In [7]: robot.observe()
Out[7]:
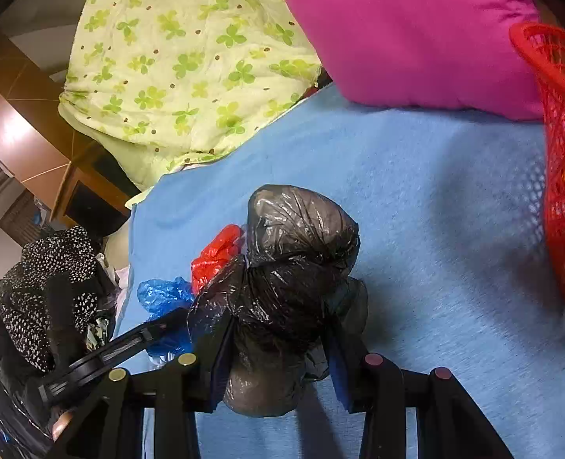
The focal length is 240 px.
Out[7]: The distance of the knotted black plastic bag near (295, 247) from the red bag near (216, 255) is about 190 millimetres.
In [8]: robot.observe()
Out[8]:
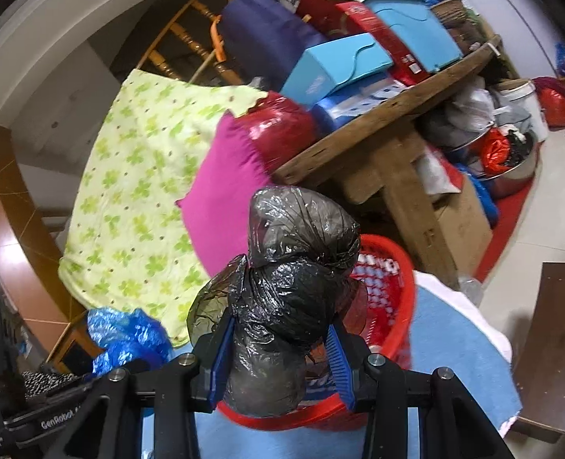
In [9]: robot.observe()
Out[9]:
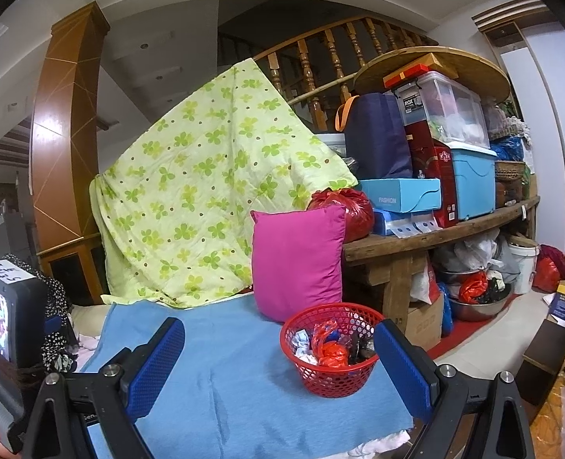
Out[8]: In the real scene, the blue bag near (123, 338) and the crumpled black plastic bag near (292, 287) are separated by 178 millimetres, point to point.
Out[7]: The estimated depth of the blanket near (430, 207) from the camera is 186 millimetres.
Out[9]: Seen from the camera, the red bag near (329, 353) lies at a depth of 410 millimetres.
